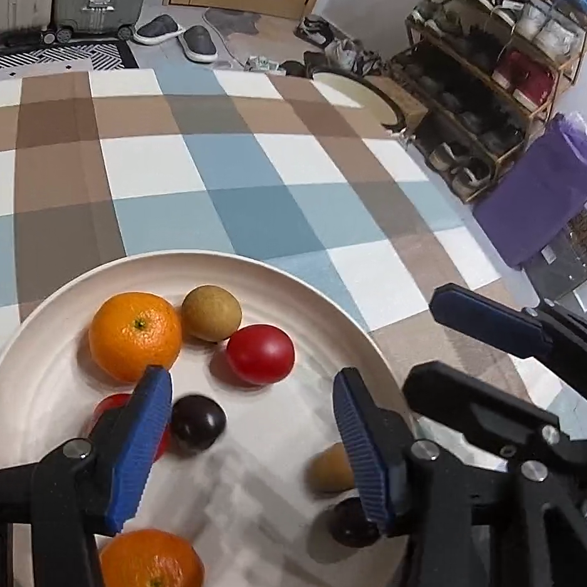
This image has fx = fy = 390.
Input: Is a small rightward camera yaw a good way to centre the dark plum?
Output: no
Input: Should a gripper that must stay clear of the dark plum avoid moving left from the blurred brown fruit at (330, 468), as seen by the camera?
Output: yes
Input: If you pan a magnifier downward starting at the photo's top edge, which of the dark plum or the brown round fruit at (211, 312) does it pass over first?
Output: the brown round fruit
Input: On a slide of this picture viewed from its printed side, which way from the blurred brown fruit at (330, 468) is the brown round fruit at (211, 312), right or left?
Output: left
